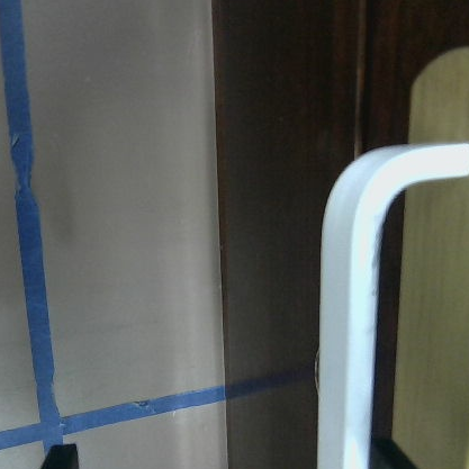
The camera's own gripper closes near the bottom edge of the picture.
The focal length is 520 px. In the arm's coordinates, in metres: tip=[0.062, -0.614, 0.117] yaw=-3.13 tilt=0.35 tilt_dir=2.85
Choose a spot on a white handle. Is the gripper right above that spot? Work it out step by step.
White handle: pixel (345, 336)
Going straight down, the gripper lands at: (126, 334)
Offset right in the picture ≈ 0.018 m
Offset up in the picture ≈ 0.049 m
Picture right, in the arm's axes = (cos(yaw), sin(yaw)) = (cos(-3.13), sin(-3.13)) = (-1.000, -0.012)
Picture up, in the arm's axes = (-sin(yaw), cos(yaw)) = (0.012, -1.000)
Move = offset right * picture right + offset up * picture up = 0.018 * (-1.000, -0.012) + 0.049 * (0.012, -1.000) = (-0.017, -0.049) m
Goal = tip + move = (0.062, -0.614) + (-0.017, -0.049) = (0.045, -0.663) m
Distance to move = sqrt((-0.017)^2 + (-0.049)^2) = 0.052 m
Lined up (within 0.02 m)? 0.052 >= 0.02, so no
